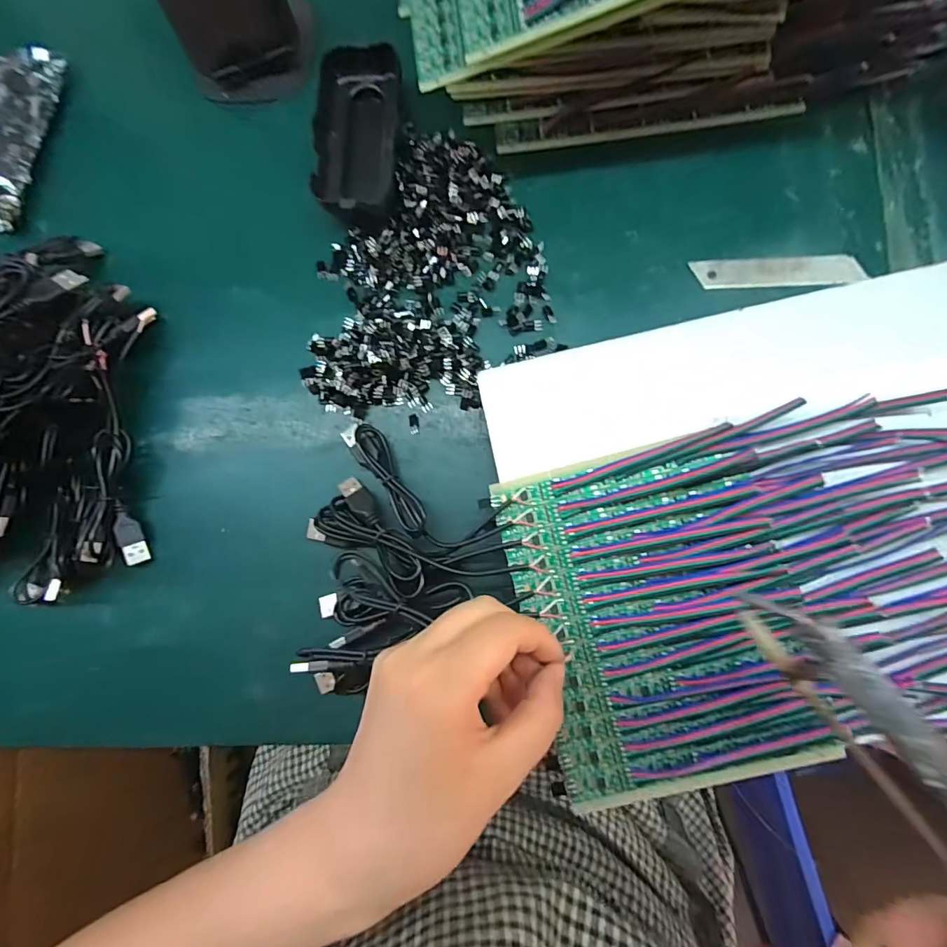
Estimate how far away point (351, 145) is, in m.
0.30
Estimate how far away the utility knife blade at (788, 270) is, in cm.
28.7
